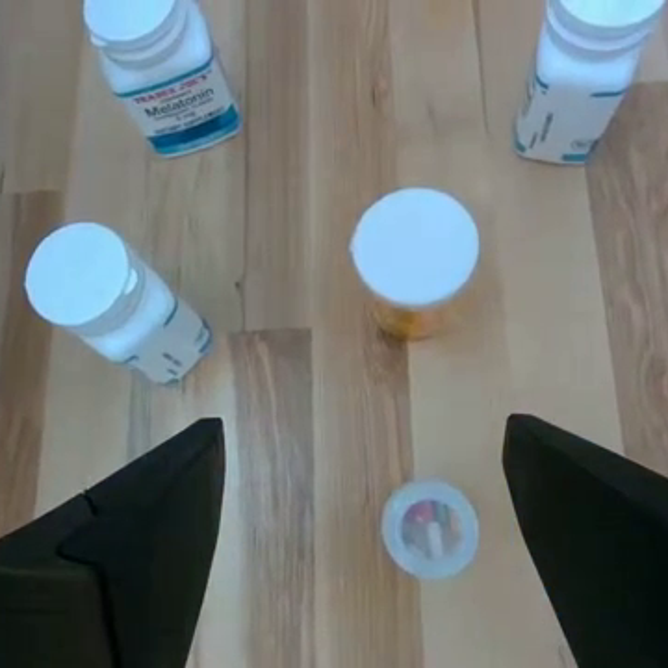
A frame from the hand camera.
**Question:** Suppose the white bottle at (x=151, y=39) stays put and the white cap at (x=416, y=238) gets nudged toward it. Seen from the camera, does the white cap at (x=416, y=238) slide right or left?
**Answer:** left

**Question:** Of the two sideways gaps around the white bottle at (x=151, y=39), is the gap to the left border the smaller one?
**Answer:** yes

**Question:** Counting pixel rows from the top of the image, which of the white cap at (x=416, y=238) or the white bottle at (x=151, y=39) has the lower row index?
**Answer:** the white bottle

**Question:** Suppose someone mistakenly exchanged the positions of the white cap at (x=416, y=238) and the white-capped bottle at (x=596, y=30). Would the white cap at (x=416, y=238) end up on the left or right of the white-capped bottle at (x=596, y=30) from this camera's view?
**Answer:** right

